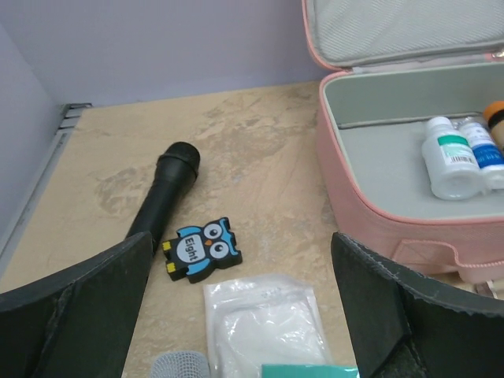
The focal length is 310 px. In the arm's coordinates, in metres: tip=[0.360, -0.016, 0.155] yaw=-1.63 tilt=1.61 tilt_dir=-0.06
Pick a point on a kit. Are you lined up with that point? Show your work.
Kit: at (412, 62)
Spot straight below the gripper: (260, 332)
Offset right in the picture ≈ 0.193 m
Offset up in the picture ≈ 0.279 m
Picture right, in the arm's axes = (cos(yaw), sin(yaw)) = (cos(-1.63), sin(-1.63)) = (-0.059, -0.998)
Picture up, in the arm's axes = (-sin(yaw), cos(yaw)) = (0.998, -0.059)
Move = offset right × picture right + offset up × picture up = 0.193 × (-0.059, -0.998) + 0.279 × (0.998, -0.059) = (0.267, -0.209) m
New position = tip + move = (0.360, -0.016) + (0.267, -0.209) = (0.627, -0.225) m
Length of the move = √(0.267² + (-0.209)²) = 0.339 m
Lined up (within 0.02 m)? 0.339 ≥ 0.02, so no
